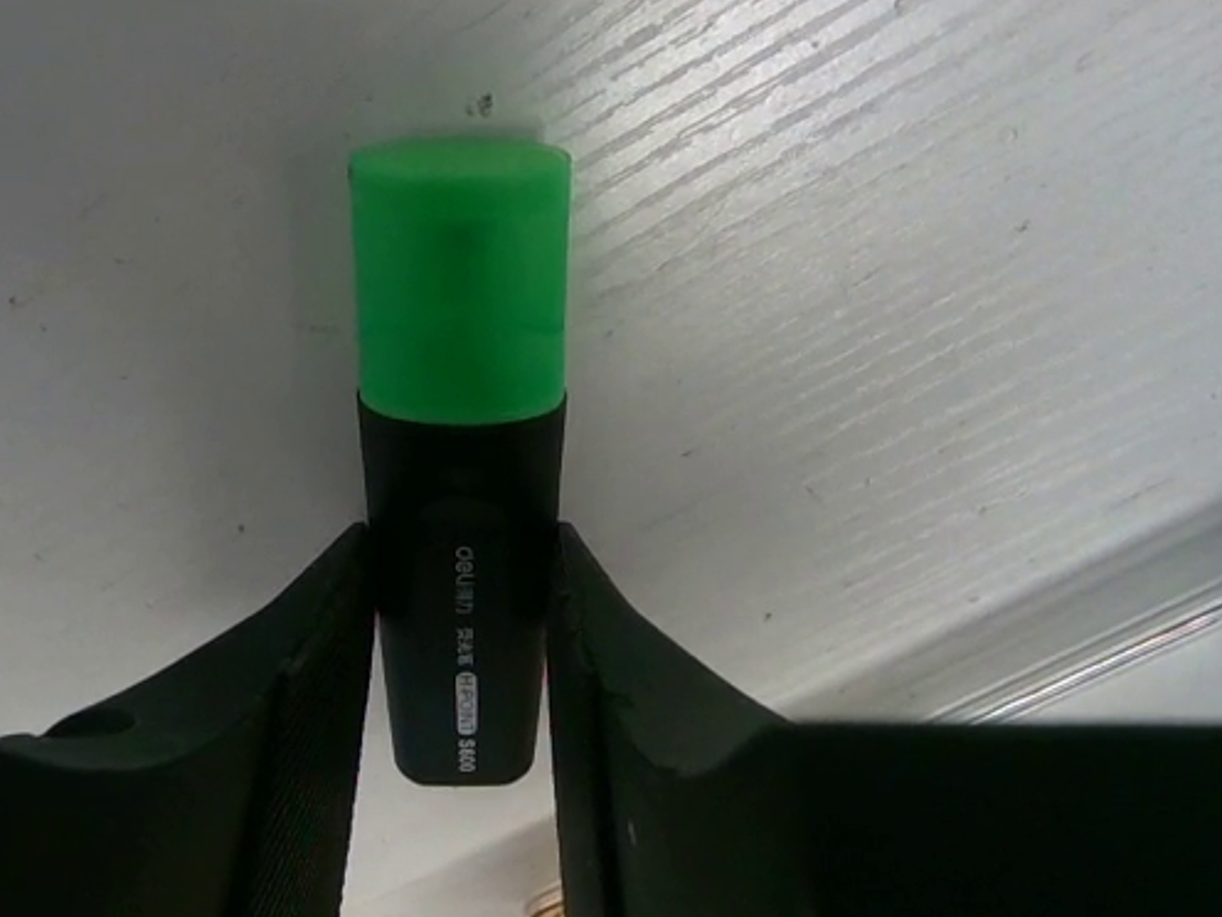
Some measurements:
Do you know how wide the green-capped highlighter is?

2.6cm

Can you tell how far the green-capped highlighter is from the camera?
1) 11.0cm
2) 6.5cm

1

